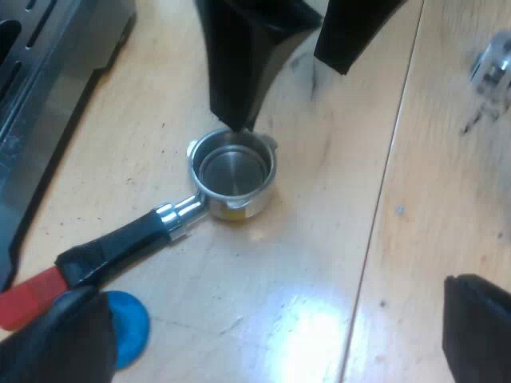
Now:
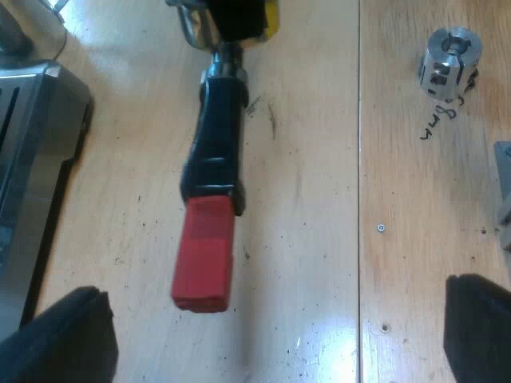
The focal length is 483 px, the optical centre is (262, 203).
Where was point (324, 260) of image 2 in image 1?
[337, 227]
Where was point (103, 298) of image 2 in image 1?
on the gripper
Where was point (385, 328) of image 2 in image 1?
[382, 305]
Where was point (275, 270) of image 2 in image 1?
[285, 226]
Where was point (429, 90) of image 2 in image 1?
[479, 86]
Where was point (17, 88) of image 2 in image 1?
out of view
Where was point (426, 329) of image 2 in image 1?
[423, 316]
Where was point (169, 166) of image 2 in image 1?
[200, 100]
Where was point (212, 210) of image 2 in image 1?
moved
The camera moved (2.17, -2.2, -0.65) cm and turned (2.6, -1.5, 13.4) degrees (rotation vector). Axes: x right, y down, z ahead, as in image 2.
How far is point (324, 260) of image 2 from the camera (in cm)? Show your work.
In image 1: (337, 227)
Lens distortion: small
Without the rotation = (337, 227) rotated by (-2.6, 1.5, -13.4) degrees = (356, 229)
Disparity in x = 356 − 324 = 32 px
Pixels from centre = 356 − 262 = 94 px
Depth = (focal length × move right − pixels from centre × move ahead) / disparity = (483 × 2.17 − 94 × (-0.65)) / 32 = (1048.11 − (-61.1)) / 32 = 1109.21 / 32 = 34.7 cm
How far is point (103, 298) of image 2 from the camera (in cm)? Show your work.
In image 1: it moves with the camera, so can't triangulate
Depth by eye ≈ 11.5 cm
